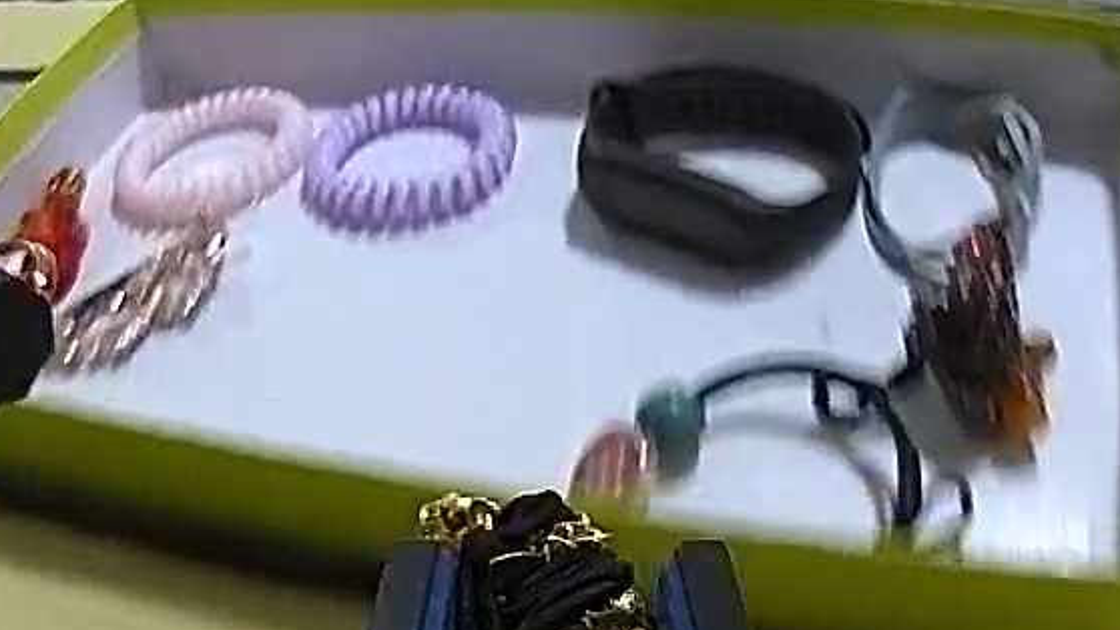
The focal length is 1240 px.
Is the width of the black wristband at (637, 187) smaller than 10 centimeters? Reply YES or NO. YES
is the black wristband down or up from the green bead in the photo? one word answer up
